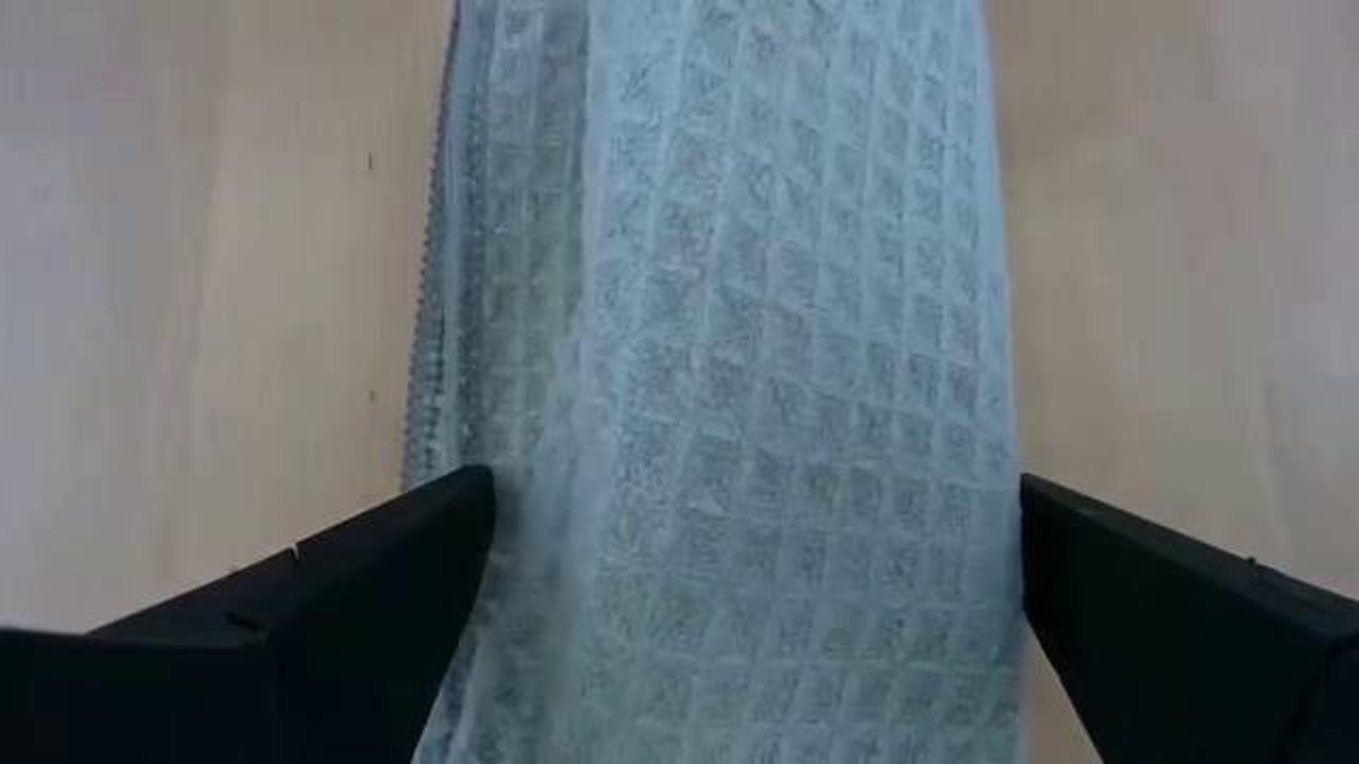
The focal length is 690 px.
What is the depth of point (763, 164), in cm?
8.7
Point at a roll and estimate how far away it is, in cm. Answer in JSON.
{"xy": [725, 319], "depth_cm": 8.4}
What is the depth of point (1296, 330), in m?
0.12
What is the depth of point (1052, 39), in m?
0.13
